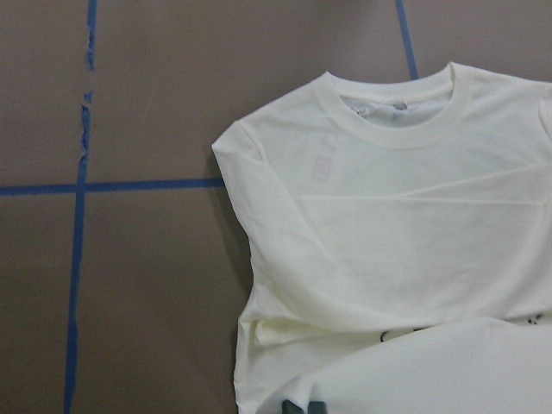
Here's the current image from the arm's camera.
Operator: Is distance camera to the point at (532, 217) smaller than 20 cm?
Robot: no
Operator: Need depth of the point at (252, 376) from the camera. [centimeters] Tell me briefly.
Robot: 38.9 cm or so.
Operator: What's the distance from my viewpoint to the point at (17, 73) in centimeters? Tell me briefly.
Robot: The point at (17, 73) sits about 47.1 cm away.
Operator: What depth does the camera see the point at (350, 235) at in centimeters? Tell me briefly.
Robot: Looks like 43.4 cm.
